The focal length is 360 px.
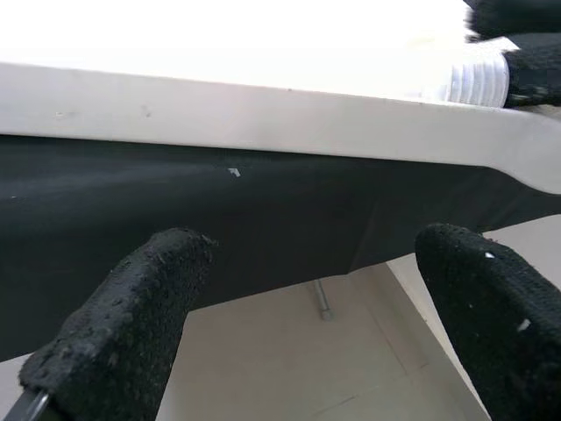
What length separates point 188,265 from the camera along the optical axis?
0.281 feet

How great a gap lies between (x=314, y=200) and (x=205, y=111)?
5.9cm

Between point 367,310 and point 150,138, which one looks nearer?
point 150,138

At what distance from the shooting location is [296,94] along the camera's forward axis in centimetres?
12.2

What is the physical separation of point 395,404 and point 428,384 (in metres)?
0.095

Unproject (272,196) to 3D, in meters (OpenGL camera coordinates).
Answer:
(-0.004, 0.006, -0.147)

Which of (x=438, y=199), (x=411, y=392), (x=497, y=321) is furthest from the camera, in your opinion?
(x=411, y=392)

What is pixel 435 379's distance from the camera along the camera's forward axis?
82.2cm

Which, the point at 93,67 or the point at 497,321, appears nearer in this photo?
the point at 497,321

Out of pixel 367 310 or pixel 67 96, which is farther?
pixel 367 310

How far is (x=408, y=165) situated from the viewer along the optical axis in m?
0.155

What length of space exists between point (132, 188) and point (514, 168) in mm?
152

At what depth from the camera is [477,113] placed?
0.131m

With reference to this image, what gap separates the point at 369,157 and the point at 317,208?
0.032 m

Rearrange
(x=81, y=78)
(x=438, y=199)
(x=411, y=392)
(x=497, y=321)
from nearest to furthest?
(x=497, y=321) < (x=81, y=78) < (x=438, y=199) < (x=411, y=392)

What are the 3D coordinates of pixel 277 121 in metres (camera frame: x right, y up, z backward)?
(-0.002, 0.032, -0.128)

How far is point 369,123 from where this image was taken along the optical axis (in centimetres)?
12.9

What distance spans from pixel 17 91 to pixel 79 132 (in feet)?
0.064

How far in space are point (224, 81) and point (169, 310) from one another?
7.8cm

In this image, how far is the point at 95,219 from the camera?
0.128 metres

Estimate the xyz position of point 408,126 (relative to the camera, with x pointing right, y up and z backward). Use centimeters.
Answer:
(4.7, 3.1, -13.1)

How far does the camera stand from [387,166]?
0.501 ft

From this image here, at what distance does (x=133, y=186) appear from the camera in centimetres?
12.9
